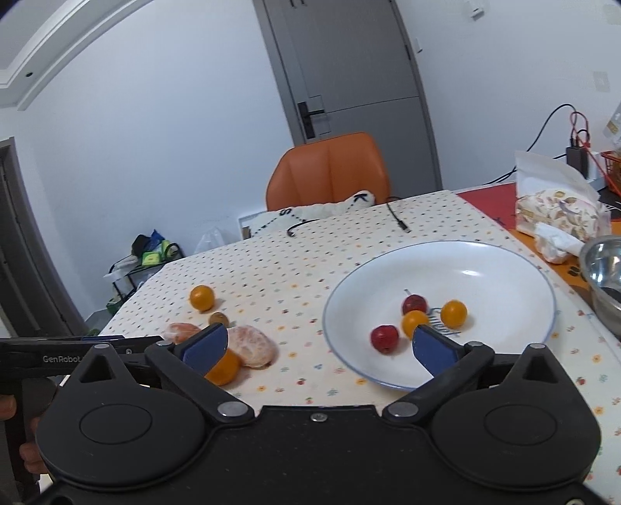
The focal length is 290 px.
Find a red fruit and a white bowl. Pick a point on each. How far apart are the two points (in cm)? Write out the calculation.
Red fruit: pixel (384, 337), depth ≈ 22.6 cm
White bowl: pixel (507, 297), depth ≈ 22.8 cm
Gap in the image plane ≈ 12.6 cm
Depth gap = 22.8 - 22.6 = 0.2 cm
Total distance = sqrt(gap in the image plane^2 + depth gap^2) = sqrt(12.6^2 + 0.2^2) = 12.6 cm
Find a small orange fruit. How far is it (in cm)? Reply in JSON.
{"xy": [412, 316], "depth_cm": 23.1}
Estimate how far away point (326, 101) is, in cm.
157.9
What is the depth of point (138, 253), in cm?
179.8
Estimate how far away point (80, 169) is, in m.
1.650
